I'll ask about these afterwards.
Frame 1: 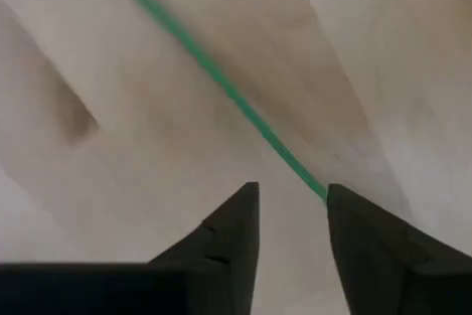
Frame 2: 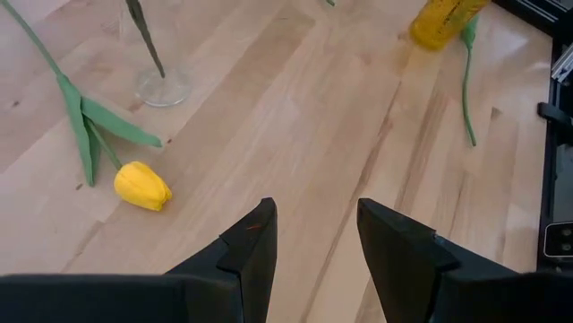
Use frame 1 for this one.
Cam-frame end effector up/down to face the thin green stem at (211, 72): up
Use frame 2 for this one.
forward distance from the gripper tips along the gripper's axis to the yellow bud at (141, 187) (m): 0.117
